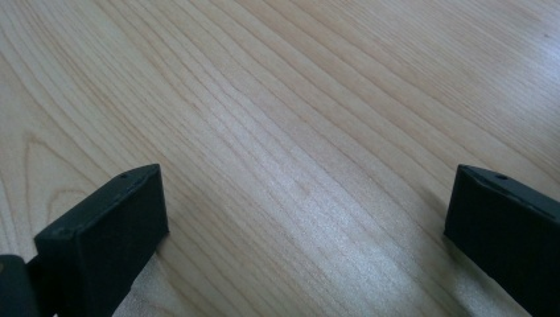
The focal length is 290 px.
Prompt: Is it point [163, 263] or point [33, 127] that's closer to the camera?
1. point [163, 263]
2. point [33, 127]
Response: 1.

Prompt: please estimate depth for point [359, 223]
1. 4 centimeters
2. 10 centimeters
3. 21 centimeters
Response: 2.

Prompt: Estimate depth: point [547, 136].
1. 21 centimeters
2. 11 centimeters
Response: 2.

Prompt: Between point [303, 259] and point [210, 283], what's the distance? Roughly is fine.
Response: 3 centimeters

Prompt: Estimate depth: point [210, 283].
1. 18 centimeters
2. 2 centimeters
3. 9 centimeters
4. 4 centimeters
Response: 3.

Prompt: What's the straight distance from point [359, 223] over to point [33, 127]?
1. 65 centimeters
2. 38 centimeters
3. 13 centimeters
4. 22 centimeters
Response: 3.

